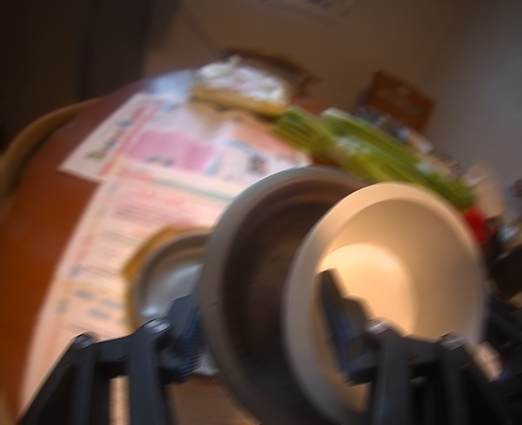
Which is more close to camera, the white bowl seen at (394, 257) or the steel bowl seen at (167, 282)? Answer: white bowl
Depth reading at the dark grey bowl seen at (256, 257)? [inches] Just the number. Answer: 4.8
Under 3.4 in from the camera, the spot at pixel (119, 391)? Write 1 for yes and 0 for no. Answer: 0
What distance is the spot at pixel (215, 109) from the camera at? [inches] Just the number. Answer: 18.9
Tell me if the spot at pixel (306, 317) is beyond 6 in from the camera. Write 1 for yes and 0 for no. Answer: 0
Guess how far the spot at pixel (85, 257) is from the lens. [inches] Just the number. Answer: 8.7
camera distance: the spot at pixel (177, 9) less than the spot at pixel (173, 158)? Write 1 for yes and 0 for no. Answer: 0
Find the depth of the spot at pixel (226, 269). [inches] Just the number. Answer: 4.0
